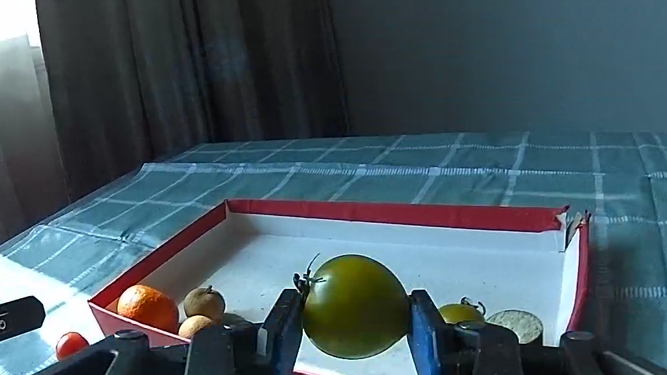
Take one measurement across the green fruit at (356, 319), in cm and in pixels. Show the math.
Actual span ≈ 2.8 cm
Edges: (344, 255), (364, 357)
Apparent span = √((364 − 344)² + (357 − 255)²) = 104 px
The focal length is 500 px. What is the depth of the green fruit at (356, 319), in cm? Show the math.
Depth = focal length × actual span / apparent span = 500 × 2.8 / 104 = 13.5 cm
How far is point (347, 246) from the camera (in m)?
0.411
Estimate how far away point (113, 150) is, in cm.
102.2
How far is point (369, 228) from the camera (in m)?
0.410
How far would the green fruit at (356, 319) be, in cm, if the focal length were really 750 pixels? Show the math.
Depth = focal length × actual span / apparent span = 750 × 2.8 / 104 = 20.2 cm
